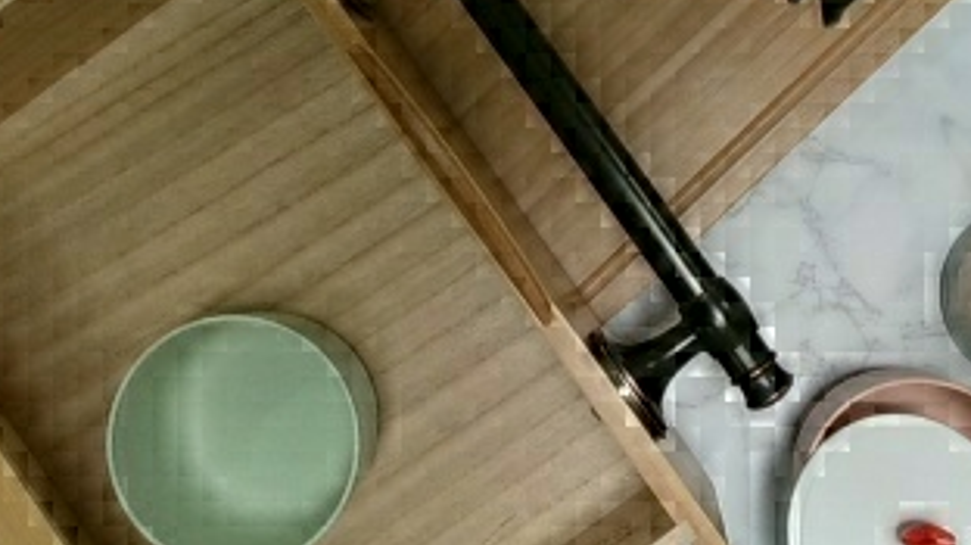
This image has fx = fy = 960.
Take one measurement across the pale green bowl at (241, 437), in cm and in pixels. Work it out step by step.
Actual size ≈ 11.2 cm
Edges: (107, 431), (375, 431)
Size in pixels = 375 - 107 = 268 px
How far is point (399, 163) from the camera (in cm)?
47.4
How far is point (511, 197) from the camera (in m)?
0.480
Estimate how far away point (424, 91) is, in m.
0.446
